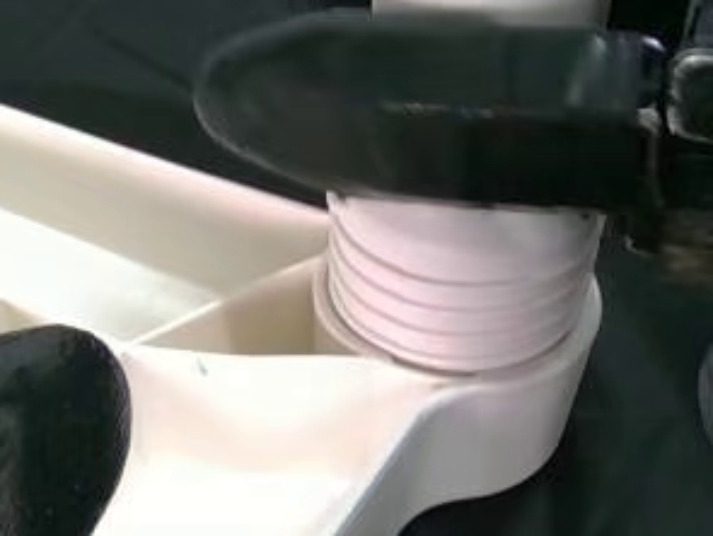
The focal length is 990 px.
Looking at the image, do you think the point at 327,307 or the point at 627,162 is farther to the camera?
the point at 327,307

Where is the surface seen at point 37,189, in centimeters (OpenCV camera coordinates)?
(-7.7, -1.9, 23.5)

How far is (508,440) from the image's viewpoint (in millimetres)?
179

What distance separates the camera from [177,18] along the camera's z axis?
339 mm

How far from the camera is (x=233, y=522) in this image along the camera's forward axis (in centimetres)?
16.8

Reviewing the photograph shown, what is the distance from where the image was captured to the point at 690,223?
0.132 metres

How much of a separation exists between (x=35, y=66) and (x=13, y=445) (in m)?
0.255

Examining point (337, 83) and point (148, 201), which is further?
point (148, 201)

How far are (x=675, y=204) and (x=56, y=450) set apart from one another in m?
0.086

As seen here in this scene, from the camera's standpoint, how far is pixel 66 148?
225mm

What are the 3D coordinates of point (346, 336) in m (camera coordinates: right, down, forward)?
(-0.002, 0.013, 0.179)

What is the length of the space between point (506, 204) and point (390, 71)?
2.5 centimetres

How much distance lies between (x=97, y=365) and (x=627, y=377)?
14.4 cm

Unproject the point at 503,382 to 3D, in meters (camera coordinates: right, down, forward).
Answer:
(0.026, 0.020, 0.172)

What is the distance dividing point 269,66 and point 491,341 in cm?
6.2

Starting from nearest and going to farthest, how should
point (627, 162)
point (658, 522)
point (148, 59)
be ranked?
point (627, 162) < point (658, 522) < point (148, 59)

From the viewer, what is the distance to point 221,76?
0.142 metres

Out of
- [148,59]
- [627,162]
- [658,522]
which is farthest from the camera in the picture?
[148,59]

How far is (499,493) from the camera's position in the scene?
0.187 metres

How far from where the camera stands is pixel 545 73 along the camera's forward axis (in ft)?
0.412

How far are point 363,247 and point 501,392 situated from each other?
3.5 cm

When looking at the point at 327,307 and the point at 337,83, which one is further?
the point at 327,307

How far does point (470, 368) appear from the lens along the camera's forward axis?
169 millimetres
